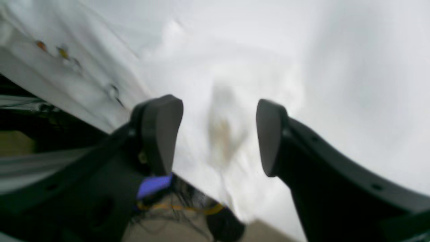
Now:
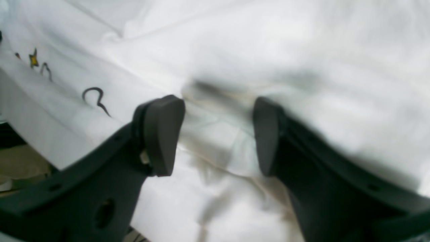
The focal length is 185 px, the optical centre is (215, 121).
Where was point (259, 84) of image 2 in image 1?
[263, 58]
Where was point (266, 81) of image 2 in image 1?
[266, 57]
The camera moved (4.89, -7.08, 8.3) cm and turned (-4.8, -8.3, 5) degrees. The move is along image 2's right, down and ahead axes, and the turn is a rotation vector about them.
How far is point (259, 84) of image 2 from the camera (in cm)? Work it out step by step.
Same point in image 1: (263, 58)
Lens distortion: small
Without the rotation = (263, 58) rotated by (4.8, 8.3, -5) degrees = (288, 31)
Shift in y = 31 − 84 = -53 px
Pixels from centre = 31 − 121 = -90 px
Depth = (focal length × move down − pixels from centre × move ahead) ÷ shift = (185 × (-7.08) − (-90) × 8.3) ÷ (-53) = (-1309.8 − (-747)) ÷ (-53) = -562.8 ÷ (-53) = 10.6 cm
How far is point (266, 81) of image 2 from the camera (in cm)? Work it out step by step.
Same point in image 1: (266, 57)
Lens distortion: small
Without the rotation = (266, 57) rotated by (4.8, 8.3, -5) degrees = (292, 29)
Shift in y = 29 − 81 = -52 px
Pixels from centre = 29 − 121 = -92 px
Depth = (focal length × move down − pixels from centre × move ahead) ÷ shift = (185 × (-7.08) − (-92) × 8.3) ÷ (-52) = (-1309.8 − (-763.6)) ÷ (-52) = -546.2 ÷ (-52) = 10.5 cm
